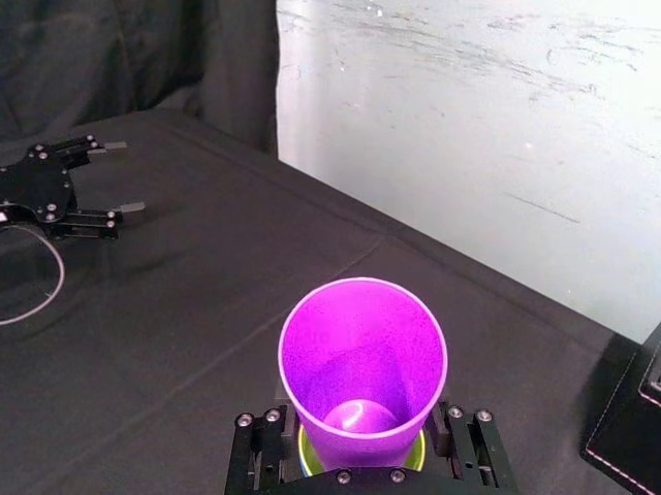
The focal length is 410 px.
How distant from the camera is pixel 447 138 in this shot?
72.5 centimetres

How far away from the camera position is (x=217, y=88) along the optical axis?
86.0 centimetres

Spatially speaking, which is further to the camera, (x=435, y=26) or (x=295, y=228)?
(x=435, y=26)

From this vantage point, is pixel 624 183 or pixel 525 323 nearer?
pixel 525 323

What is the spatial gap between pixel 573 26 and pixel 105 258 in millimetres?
646

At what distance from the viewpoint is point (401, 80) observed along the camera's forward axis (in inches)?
29.20

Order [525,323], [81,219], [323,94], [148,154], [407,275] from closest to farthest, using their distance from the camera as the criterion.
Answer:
[81,219] → [525,323] → [407,275] → [148,154] → [323,94]

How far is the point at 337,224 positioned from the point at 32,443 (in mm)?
361

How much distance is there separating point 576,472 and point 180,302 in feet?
1.19

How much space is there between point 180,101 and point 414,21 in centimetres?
49.1

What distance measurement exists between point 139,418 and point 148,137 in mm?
537

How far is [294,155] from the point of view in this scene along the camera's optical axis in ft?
3.48

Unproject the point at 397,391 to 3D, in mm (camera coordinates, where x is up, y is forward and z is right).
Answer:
(-64, 189, 29)

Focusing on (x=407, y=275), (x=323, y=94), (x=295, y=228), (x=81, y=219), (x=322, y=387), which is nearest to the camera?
(x=322, y=387)

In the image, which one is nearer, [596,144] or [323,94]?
[596,144]

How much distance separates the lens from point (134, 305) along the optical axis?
1.302ft

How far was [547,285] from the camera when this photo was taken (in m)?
0.71

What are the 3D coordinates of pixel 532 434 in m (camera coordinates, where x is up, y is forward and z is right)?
(-0.139, 0.310, 0.152)

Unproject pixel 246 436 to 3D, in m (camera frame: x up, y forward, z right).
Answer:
(-0.067, 0.147, -0.032)

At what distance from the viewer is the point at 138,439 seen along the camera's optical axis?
0.29 m

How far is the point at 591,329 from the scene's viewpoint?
39.4cm

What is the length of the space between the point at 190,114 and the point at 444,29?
1.753ft

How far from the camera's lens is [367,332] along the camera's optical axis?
18.0 centimetres
